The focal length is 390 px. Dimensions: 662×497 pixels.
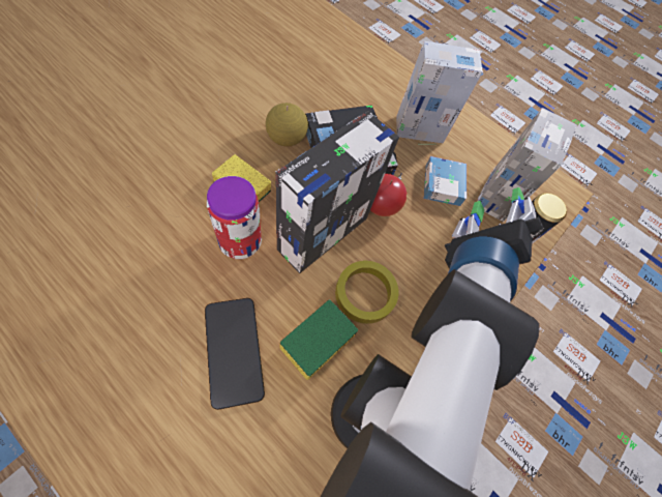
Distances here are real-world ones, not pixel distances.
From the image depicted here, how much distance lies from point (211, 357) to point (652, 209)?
1.974 meters

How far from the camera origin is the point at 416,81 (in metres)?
0.701

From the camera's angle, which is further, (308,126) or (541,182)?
(308,126)

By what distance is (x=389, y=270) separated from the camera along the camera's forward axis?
25.61 inches

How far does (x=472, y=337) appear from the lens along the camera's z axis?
0.330m

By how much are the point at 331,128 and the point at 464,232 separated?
0.330m

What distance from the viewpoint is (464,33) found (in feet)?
6.882

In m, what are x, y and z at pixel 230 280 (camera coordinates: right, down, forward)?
(-0.164, 0.051, 0.636)

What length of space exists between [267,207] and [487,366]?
48.6 centimetres

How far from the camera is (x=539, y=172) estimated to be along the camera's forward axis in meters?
0.625

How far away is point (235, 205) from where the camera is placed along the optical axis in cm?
53.4

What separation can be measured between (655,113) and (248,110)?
87.45 inches

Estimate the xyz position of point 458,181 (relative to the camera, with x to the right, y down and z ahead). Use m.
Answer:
(0.244, -0.127, 0.746)

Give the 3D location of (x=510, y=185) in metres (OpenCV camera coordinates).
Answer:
(0.310, -0.108, 0.675)

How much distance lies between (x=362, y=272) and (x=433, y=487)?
0.461 m

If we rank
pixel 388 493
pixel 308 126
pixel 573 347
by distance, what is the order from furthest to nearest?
pixel 573 347 > pixel 308 126 > pixel 388 493

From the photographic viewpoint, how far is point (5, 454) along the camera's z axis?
1052mm

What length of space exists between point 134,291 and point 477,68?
0.669 m

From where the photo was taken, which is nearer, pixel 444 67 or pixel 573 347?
pixel 444 67

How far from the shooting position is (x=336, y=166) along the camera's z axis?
19.18 inches

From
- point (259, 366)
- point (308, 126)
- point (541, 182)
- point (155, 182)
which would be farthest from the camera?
point (308, 126)

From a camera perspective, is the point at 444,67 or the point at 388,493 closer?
the point at 388,493

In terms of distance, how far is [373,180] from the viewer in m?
0.579
